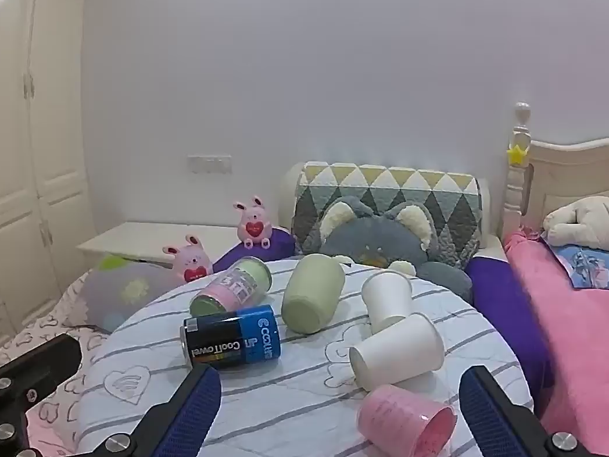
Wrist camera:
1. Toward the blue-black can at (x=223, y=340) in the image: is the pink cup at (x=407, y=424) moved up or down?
up
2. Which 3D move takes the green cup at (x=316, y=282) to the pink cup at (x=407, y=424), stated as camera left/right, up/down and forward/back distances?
right by 8.3 centimeters / down by 10.7 centimeters / back by 20.9 centimeters
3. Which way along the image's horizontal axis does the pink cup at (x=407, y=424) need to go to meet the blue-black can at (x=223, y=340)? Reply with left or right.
left
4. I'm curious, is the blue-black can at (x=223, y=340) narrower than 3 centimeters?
no
